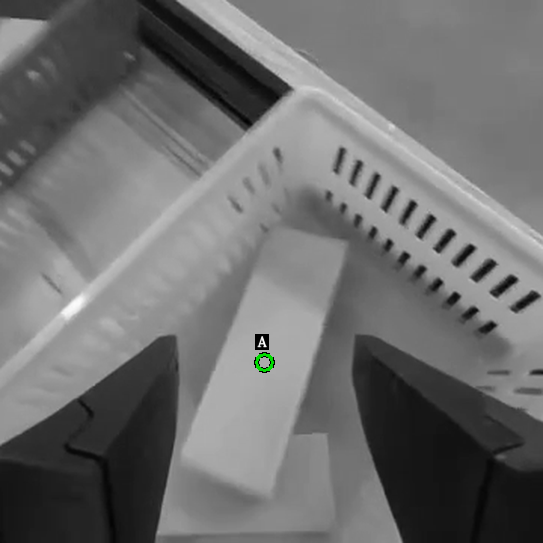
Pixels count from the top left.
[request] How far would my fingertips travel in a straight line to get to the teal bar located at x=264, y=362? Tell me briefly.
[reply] Approximately 5.2 cm.
